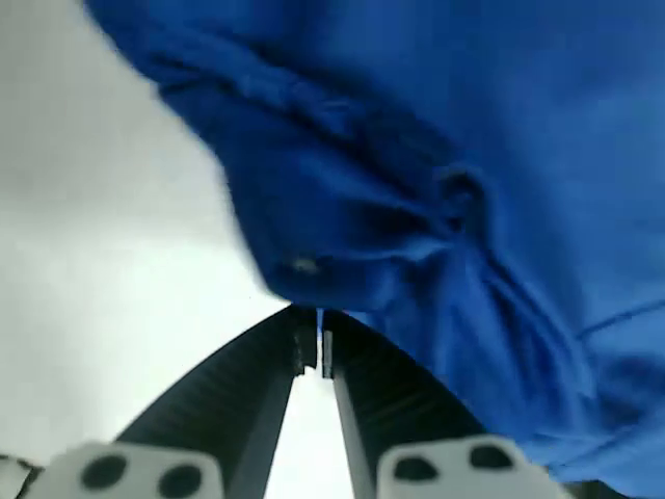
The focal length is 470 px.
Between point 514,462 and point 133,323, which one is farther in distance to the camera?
point 133,323

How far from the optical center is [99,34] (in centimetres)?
11.6

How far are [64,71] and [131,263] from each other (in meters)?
0.057

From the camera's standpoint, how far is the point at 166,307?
15.4 centimetres

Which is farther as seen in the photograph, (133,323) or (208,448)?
(133,323)

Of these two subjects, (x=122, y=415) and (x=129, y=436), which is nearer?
(x=129, y=436)

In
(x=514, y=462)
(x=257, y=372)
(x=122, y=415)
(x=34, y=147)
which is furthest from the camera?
(x=122, y=415)

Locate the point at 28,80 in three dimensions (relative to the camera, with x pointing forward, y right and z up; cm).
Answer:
(12.3, -7.7, 4.2)

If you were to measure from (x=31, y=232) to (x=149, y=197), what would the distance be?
0.040 metres

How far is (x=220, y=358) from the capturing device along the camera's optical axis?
0.105 metres

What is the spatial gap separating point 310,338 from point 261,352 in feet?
0.053

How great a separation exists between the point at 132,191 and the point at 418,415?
9.9cm

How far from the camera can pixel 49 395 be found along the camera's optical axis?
0.176 m

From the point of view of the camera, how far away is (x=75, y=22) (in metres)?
0.115

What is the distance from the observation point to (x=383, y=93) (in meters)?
0.119

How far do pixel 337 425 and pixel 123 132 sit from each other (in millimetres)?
124

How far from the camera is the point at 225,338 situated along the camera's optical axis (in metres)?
0.159

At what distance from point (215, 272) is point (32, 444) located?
0.118m

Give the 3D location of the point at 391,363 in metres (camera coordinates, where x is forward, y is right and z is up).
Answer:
(0.105, 0.014, -0.027)

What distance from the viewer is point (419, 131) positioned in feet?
0.404

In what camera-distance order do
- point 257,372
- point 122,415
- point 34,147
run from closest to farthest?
point 257,372, point 34,147, point 122,415

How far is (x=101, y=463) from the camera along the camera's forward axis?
72mm

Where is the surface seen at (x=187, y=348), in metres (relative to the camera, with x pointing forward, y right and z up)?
(0.162, -0.048, -0.036)
